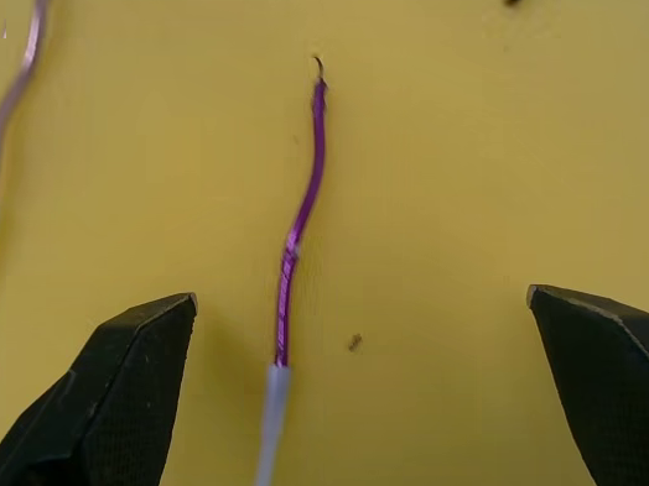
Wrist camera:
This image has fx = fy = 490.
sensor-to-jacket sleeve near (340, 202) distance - Not visible.
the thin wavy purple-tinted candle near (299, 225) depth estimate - 0.12 m.
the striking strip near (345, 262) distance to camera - No striking strip visible.
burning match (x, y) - Not visible.
